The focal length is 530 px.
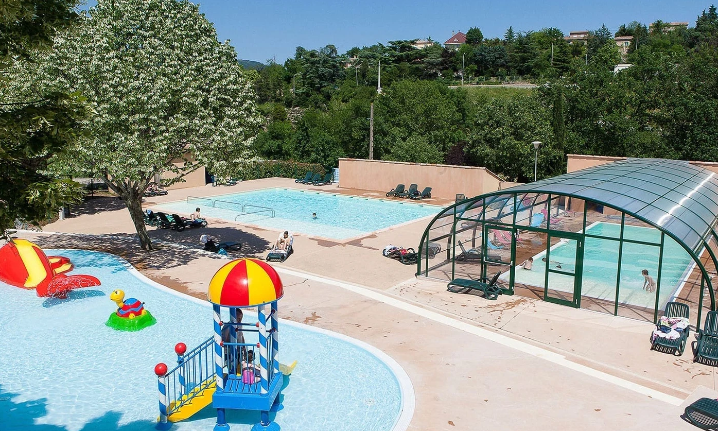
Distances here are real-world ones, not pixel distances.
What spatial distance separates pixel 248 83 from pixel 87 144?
589 cm

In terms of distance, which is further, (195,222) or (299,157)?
(299,157)

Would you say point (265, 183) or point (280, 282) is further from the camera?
point (265, 183)

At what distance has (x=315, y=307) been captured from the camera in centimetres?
1422

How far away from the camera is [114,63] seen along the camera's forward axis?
16332mm

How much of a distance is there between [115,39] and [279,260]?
8.94 m

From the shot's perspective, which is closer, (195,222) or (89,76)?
(89,76)

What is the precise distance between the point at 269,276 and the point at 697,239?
1079 cm

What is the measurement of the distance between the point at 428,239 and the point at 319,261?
424 cm

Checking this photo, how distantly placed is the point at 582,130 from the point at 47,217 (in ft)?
118

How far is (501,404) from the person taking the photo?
9.36m

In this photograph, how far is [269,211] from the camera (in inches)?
1169

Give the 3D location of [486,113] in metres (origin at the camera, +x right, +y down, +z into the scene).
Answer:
(9.03, -7.27, 37.49)

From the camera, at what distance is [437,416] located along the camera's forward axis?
9.04 meters

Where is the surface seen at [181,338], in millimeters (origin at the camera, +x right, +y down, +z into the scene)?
(-4149, 2884, 12546)

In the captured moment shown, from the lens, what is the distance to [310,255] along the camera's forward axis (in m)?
19.6

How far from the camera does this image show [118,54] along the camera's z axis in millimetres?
16848

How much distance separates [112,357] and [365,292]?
6759mm

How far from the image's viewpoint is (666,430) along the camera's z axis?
855cm

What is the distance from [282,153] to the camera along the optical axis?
1883 inches

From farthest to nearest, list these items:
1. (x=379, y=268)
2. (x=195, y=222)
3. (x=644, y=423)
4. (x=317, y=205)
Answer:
(x=317, y=205)
(x=195, y=222)
(x=379, y=268)
(x=644, y=423)

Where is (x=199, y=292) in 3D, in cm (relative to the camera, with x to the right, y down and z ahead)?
(-461, 224, 1550)

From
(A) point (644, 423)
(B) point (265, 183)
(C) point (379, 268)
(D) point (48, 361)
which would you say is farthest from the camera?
(B) point (265, 183)
